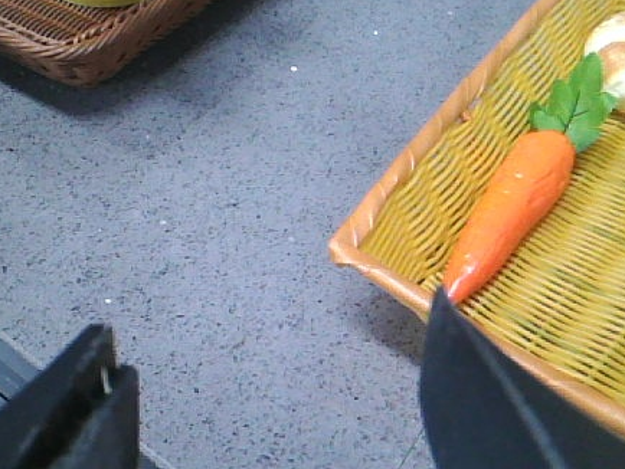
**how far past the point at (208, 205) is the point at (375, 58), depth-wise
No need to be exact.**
4 inches

